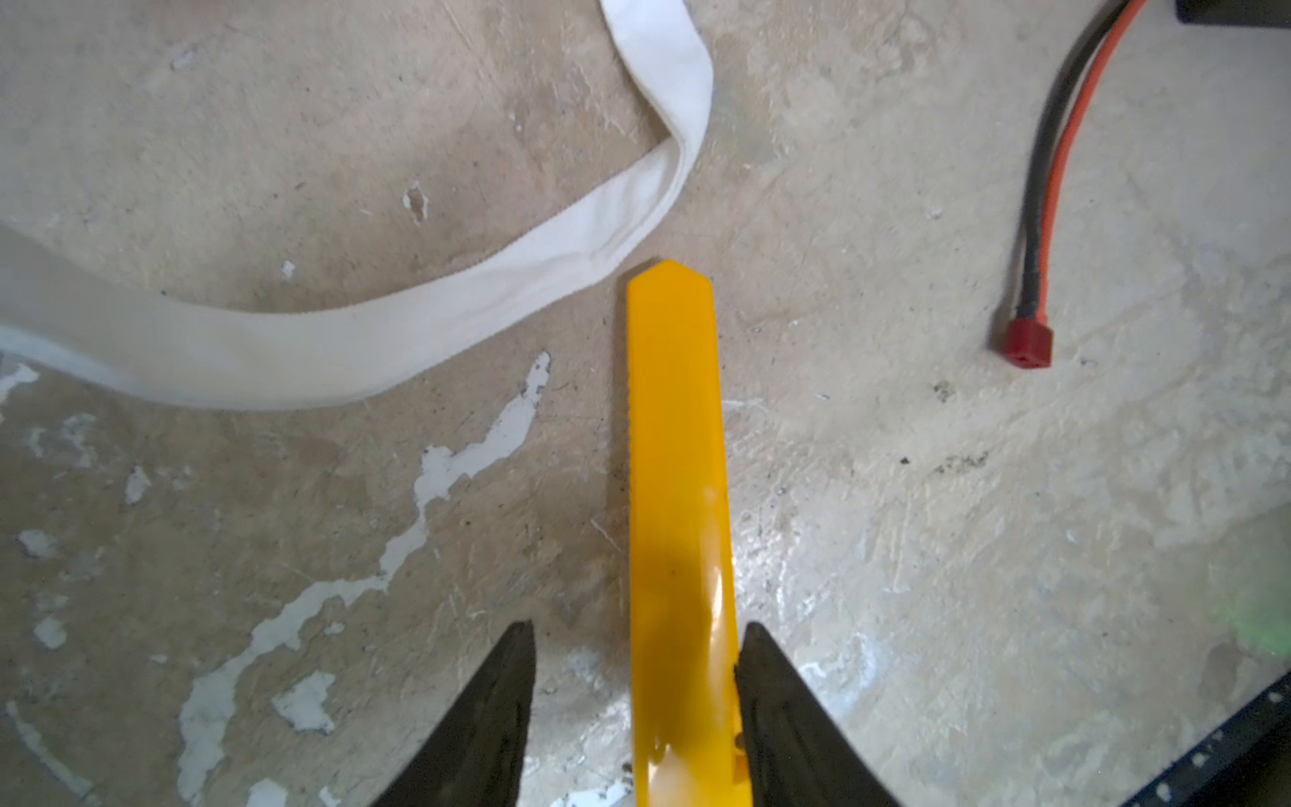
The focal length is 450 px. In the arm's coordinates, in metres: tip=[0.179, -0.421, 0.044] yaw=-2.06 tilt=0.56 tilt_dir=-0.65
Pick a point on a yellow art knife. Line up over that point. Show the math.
Yellow art knife: at (677, 524)
Spot straight below the gripper: (636, 630)
Offset right in the picture: about 0.011 m
Offset up in the picture: about 0.023 m
Picture right, in the arm's axes = (cos(yaw), sin(yaw)) = (cos(-2.06), sin(-2.06)) = (-0.470, -0.883)
Picture up, in the arm's axes = (-sin(yaw), cos(yaw)) = (0.883, -0.470)
Move = offset right * picture right + offset up * picture up = 0.011 * (-0.470, -0.883) + 0.023 * (0.883, -0.470) = (0.015, -0.021) m
Goal = tip + move = (0.179, -0.421) + (0.015, -0.021) = (0.194, -0.442) m
Length of the move = sqrt(0.015^2 + (-0.021)^2) = 0.026 m
Lined up before the move (within 0.02 m)? 0.026 >= 0.02, so no
